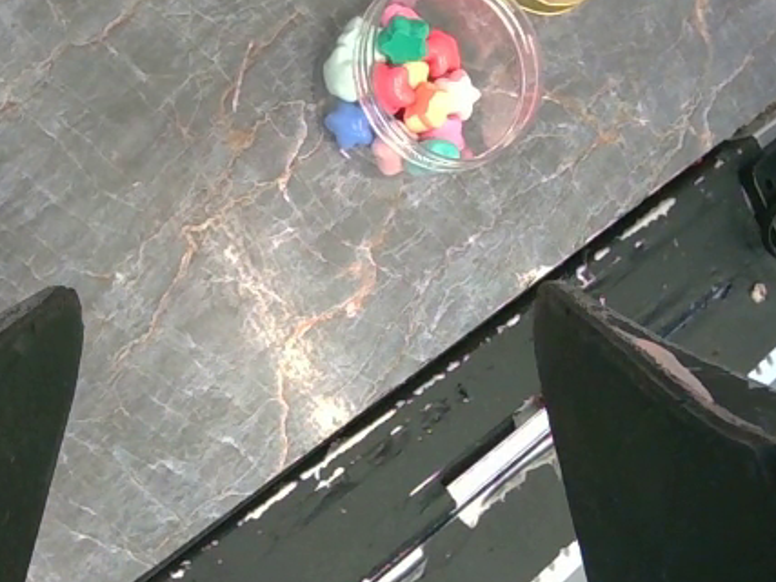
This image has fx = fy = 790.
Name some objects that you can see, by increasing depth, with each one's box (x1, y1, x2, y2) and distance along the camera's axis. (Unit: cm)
1. colorful star candy: [376, 15, 429, 65]; 34.1 cm
2. colorful star candy: [323, 102, 374, 151]; 34.6 cm
3. colorful star candy: [402, 84, 453, 136]; 34.7 cm
4. colorful gummy candy: [323, 4, 480, 176]; 35.9 cm
5. colorful star candy: [434, 69, 482, 120]; 36.4 cm

